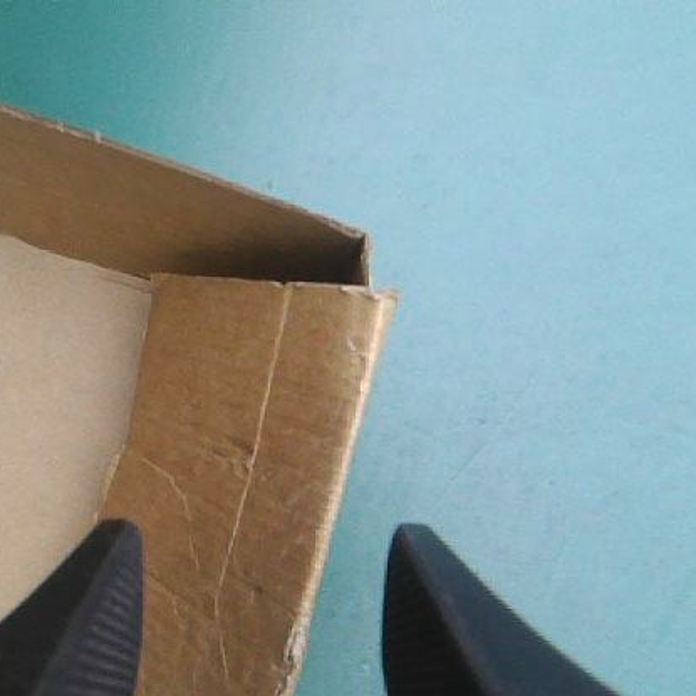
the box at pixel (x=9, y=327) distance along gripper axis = 16.7 cm
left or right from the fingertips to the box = left
